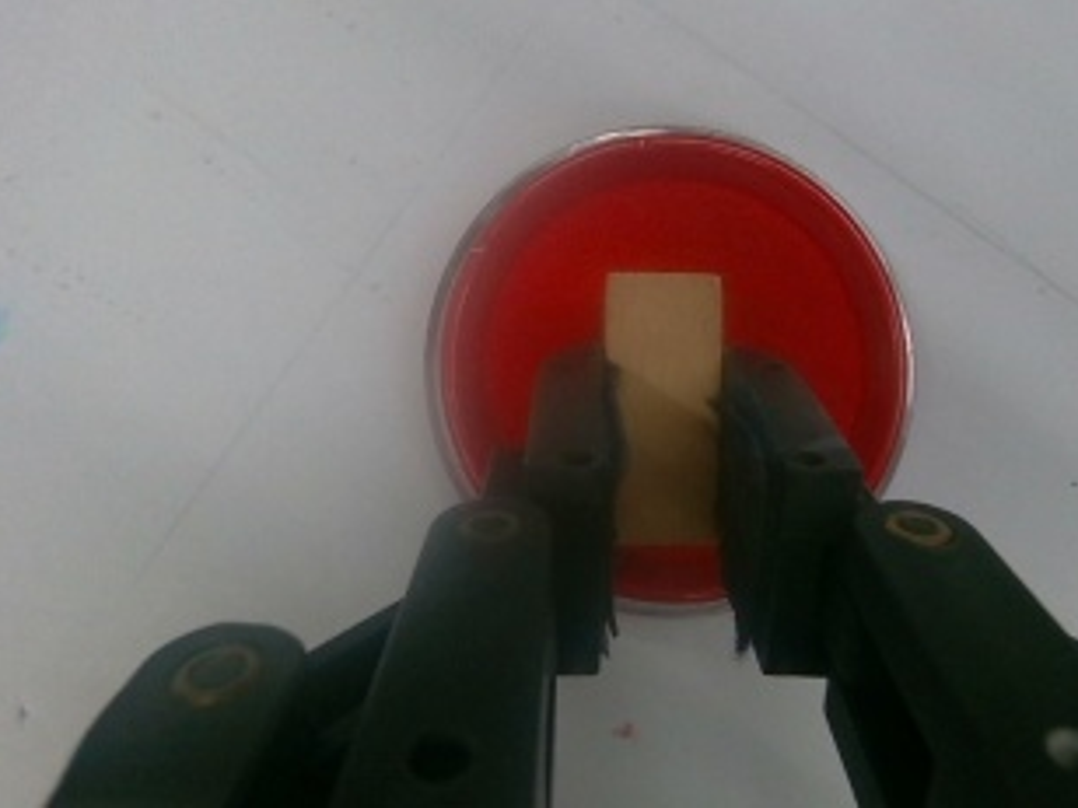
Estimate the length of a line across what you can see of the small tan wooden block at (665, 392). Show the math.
Physical size ≈ 3.4 cm
Endpoints: (665, 274), (665, 543)
Size in the image = 543 − 274 = 269 px
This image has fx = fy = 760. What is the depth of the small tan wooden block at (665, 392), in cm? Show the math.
Depth = focal length × physical size / size in the image = 760 × 3.4 / 269 = 9.6 cm
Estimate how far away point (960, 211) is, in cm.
14.5
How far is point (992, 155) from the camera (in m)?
0.147
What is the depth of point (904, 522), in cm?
7.3
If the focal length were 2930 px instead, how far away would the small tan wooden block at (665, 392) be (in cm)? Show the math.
Depth = focal length × physical size / size in the image = 2930 × 3.4 / 269 = 37.0 cm
